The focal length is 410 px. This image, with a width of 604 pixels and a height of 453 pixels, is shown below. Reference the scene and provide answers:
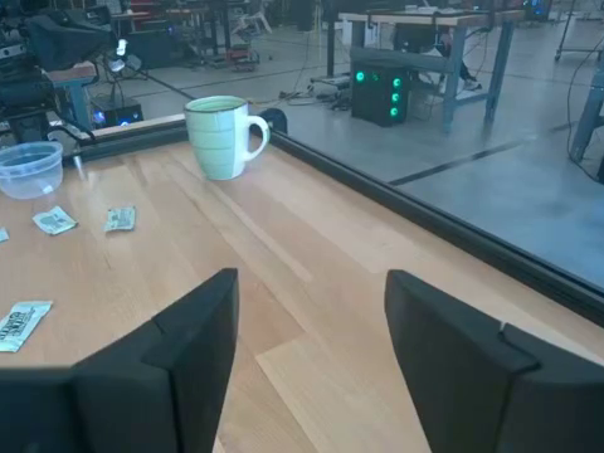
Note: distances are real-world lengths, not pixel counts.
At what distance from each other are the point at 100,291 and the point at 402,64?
3.57m

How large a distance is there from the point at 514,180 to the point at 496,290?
263.7 centimetres

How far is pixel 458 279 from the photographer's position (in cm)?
38.9

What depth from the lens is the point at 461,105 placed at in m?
3.56

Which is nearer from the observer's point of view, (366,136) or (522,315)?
(522,315)

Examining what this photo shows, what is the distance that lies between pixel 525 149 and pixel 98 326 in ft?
10.94

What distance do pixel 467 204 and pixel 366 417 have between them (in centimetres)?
239.5

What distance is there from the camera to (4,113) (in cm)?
56.5

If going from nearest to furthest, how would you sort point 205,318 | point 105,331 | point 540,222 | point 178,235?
point 205,318, point 105,331, point 178,235, point 540,222

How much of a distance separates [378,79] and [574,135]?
4.897ft

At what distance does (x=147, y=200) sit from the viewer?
54.7 cm

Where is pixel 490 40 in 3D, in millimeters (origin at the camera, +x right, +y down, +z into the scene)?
(1488, -1475, 3340)

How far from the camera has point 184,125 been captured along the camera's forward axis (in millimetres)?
820

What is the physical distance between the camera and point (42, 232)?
0.47 metres

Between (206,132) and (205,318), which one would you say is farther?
(206,132)

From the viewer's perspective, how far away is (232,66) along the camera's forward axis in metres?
4.25

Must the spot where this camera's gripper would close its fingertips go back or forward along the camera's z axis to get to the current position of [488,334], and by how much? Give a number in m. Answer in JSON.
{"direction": "back", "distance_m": 0.037}

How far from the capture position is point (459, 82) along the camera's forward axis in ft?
11.21

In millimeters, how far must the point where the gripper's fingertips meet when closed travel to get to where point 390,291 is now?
20

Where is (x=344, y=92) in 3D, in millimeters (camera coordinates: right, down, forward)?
(388, -1255, 3864)

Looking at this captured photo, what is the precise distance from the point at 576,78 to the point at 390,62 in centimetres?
136.2

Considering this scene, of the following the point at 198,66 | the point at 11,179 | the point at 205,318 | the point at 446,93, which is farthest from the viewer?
the point at 198,66

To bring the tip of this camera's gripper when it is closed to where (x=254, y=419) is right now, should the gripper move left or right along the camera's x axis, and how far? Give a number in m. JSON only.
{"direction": "left", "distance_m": 0.033}

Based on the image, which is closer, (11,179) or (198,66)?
(11,179)

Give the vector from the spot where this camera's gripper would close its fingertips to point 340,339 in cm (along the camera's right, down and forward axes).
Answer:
(2.7, 7.0, 21.6)

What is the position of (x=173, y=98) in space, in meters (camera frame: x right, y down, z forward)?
(-1.125, -1.113, 3.480)

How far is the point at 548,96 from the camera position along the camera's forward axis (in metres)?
3.34
